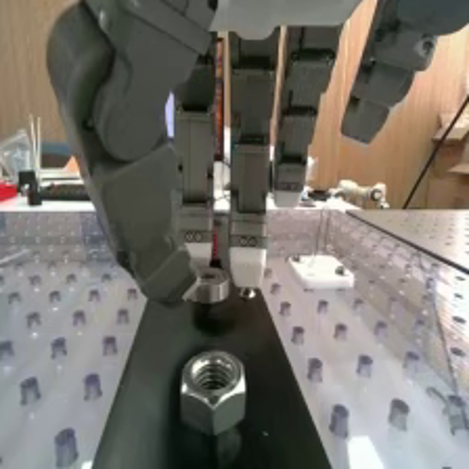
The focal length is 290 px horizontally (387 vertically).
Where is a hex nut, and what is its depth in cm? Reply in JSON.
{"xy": [202, 413], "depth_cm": 7.6}
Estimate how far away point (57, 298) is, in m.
0.178
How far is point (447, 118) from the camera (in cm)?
280.9
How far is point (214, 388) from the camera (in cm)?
9.0
